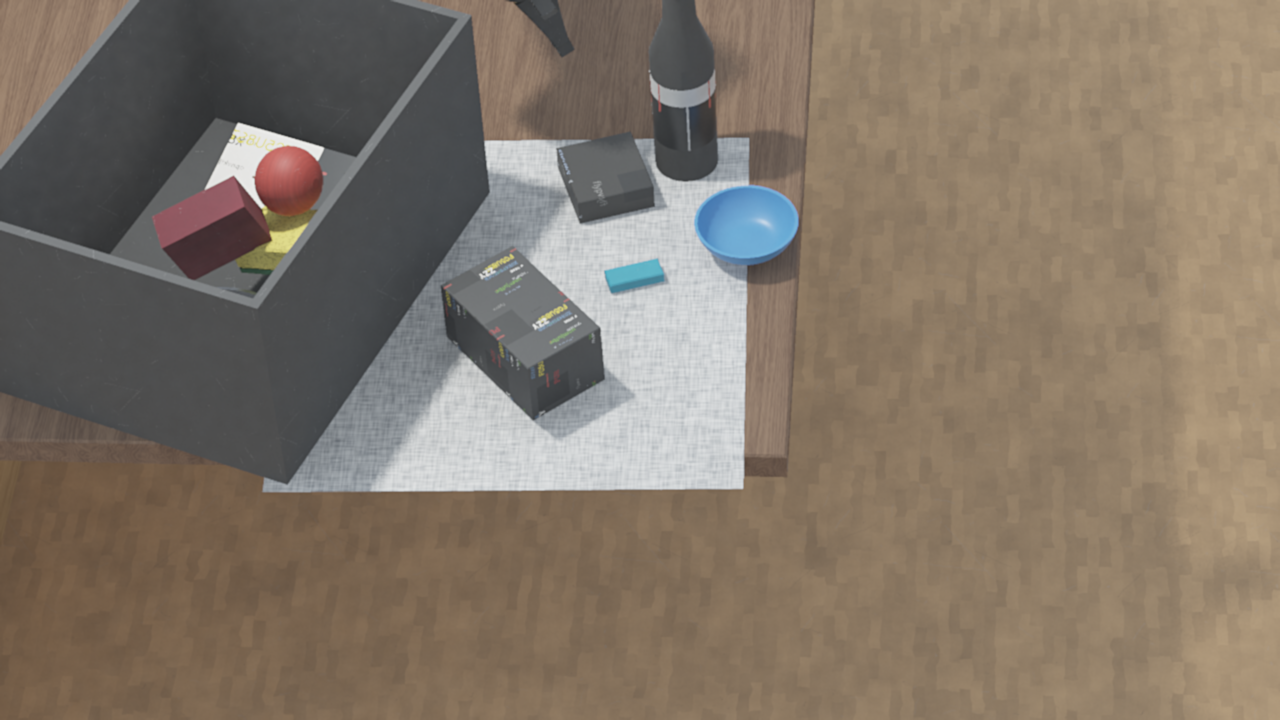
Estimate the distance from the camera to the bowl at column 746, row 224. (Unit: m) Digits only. 3.5
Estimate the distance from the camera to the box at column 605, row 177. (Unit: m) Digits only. 3.5
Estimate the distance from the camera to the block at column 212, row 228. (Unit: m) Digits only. 3.3
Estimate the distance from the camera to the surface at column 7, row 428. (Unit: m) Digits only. 3.3
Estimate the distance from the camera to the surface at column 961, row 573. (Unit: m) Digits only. 4.0
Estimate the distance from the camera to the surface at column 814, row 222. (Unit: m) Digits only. 4.4
